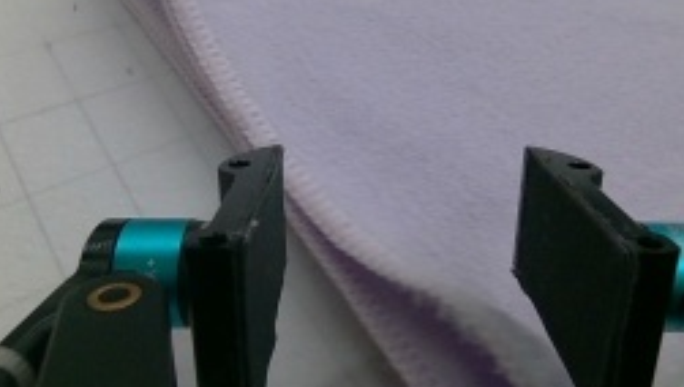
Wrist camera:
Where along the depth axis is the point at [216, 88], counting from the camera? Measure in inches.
Approx. 4.9 inches.

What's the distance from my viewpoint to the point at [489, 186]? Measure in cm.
Approx. 14.9 centimetres.

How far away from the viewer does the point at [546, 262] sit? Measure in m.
Approx. 0.093 metres.

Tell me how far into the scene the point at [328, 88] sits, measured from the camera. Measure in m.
Approx. 0.160 metres.

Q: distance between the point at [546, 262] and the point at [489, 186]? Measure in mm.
Approx. 58 millimetres.

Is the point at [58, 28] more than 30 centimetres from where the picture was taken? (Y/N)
N.

